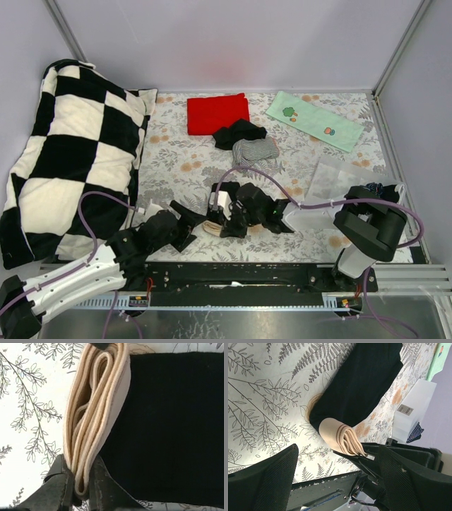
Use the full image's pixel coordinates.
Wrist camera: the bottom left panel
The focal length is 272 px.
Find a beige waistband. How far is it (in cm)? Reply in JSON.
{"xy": [90, 404], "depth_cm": 11.6}
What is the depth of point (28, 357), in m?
0.180
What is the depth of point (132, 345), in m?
0.167
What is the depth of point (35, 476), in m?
0.176
